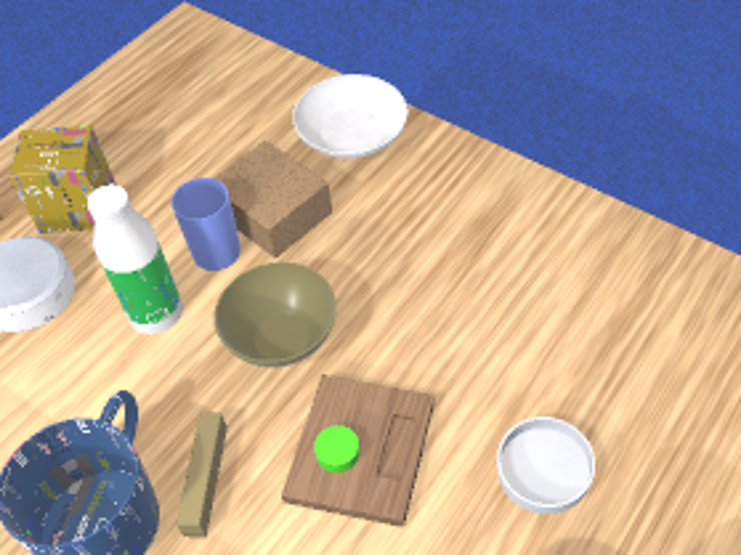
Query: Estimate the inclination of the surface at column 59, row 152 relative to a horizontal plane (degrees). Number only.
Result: 0
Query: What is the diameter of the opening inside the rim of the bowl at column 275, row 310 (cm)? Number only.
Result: 9.7
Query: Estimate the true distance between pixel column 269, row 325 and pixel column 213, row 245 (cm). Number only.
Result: 8.7
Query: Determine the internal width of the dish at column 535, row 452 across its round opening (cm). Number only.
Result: 7.1
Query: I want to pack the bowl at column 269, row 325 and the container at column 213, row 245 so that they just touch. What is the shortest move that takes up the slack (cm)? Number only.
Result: 4.5
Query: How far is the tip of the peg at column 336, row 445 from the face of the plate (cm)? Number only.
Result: 1.3
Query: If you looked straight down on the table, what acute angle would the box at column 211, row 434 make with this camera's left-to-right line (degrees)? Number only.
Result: 86
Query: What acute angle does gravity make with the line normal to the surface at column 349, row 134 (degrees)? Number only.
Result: 0
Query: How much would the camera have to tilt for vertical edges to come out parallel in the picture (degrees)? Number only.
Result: 53
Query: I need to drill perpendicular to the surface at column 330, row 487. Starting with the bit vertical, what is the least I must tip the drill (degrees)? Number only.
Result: 1
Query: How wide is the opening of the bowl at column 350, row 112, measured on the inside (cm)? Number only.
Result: 11.1
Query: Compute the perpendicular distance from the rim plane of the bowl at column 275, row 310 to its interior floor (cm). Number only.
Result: 4.0
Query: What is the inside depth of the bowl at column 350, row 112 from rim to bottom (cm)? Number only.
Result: 2.5
